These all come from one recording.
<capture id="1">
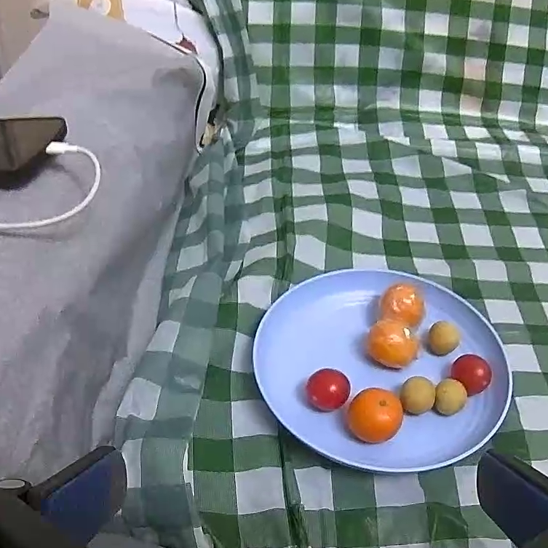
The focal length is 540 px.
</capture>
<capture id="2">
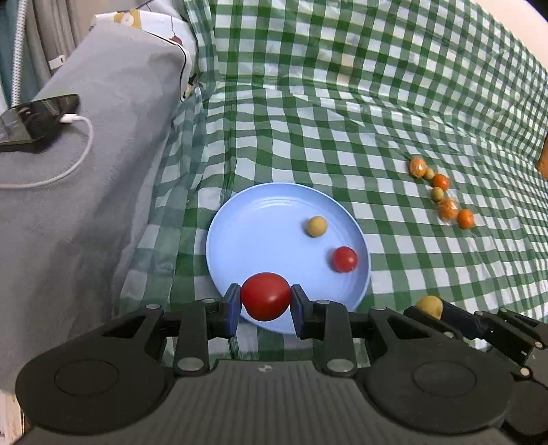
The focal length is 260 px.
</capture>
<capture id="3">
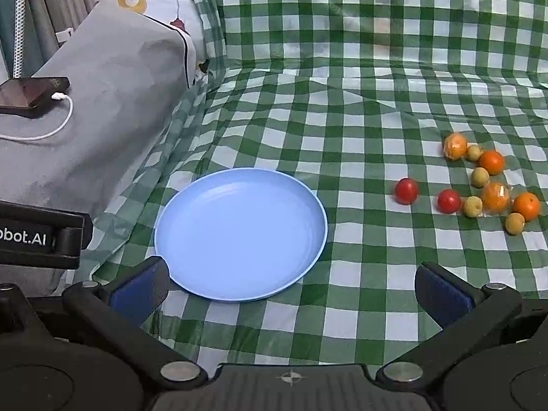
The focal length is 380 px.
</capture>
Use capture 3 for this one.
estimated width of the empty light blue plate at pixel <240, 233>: 20.0 centimetres
